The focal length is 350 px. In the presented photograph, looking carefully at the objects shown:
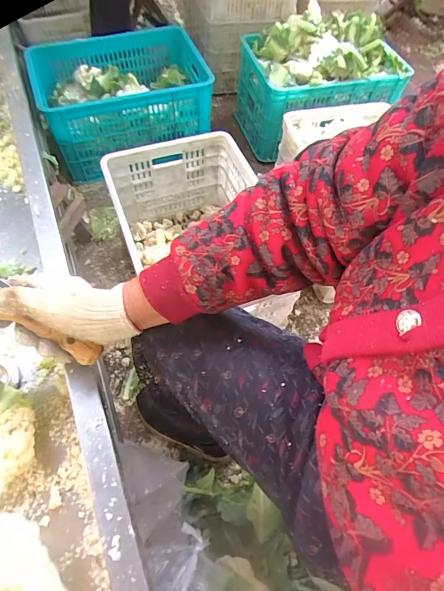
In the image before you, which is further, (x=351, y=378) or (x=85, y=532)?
(x=85, y=532)

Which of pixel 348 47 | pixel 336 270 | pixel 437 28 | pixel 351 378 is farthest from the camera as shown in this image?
pixel 437 28

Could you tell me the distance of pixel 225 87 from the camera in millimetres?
1469

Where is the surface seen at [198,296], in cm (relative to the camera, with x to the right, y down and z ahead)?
(-2.3, 0.1, 35.0)

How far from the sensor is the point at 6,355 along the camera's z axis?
1.605ft

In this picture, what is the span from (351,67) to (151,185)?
779 mm

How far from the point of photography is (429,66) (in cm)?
190.3

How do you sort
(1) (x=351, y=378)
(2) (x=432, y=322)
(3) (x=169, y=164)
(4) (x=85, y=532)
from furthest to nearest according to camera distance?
(3) (x=169, y=164), (4) (x=85, y=532), (1) (x=351, y=378), (2) (x=432, y=322)

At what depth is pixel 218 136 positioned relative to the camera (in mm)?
959

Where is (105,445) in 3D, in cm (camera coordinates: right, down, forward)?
(-12.8, 16.5, 38.1)

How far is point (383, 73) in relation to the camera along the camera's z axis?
118.6 centimetres

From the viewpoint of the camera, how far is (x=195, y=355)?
392 mm

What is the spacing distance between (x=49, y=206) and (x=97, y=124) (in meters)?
0.619

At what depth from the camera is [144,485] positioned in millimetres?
455

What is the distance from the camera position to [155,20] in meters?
1.711

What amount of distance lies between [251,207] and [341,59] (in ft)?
3.590

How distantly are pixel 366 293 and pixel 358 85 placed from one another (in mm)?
1220

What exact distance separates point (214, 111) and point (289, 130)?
0.538 m

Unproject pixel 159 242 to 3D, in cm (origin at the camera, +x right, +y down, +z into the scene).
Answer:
(-18.2, -15.5, 100.5)

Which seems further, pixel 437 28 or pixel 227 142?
pixel 437 28

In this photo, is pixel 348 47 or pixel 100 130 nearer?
pixel 100 130

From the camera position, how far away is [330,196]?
28.0 cm

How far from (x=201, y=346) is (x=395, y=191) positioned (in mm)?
250
